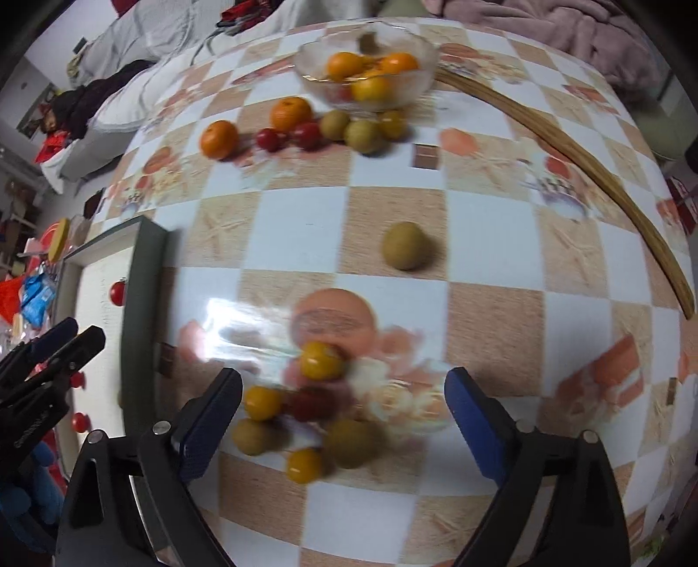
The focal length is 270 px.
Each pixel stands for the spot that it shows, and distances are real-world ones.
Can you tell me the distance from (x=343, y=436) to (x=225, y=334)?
10.2cm

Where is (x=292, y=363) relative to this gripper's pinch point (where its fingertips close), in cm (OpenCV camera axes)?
(-3.0, 0.3, 2.5)

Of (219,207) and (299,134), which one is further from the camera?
(219,207)

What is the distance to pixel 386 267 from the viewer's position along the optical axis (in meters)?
0.156

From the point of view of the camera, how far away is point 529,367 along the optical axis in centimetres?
12.6

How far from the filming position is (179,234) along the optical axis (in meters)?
0.199

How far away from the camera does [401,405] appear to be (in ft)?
0.450

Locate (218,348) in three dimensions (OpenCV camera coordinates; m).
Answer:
(-0.084, 0.035, 0.166)

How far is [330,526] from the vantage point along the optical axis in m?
0.125

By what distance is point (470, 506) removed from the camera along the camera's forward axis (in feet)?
0.368

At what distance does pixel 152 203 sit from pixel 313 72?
21.2 centimetres

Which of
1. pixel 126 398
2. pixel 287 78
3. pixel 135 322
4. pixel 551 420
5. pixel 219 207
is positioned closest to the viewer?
pixel 551 420

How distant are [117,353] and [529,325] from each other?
329mm

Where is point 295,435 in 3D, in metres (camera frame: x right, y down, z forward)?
(-0.028, 0.082, 0.144)

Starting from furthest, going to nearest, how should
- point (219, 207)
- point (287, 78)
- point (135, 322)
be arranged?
point (287, 78) → point (219, 207) → point (135, 322)

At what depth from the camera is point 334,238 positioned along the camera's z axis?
16.7 cm

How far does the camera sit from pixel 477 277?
14.4cm

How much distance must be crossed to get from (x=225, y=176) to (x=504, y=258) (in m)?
0.227

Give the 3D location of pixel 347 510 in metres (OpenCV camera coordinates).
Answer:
(0.003, 0.130, 0.127)

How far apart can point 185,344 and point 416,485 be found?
0.598ft

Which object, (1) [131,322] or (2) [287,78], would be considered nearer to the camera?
(1) [131,322]

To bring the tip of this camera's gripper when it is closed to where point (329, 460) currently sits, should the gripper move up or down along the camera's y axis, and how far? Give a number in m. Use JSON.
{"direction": "down", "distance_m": 0.059}

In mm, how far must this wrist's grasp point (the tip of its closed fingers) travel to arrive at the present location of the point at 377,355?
25

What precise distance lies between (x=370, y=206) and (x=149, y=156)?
0.313m

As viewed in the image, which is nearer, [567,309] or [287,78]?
[567,309]

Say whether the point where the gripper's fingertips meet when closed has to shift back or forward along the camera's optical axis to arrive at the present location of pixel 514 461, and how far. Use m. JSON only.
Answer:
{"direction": "back", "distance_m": 0.076}

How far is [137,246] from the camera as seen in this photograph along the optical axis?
0.165 m
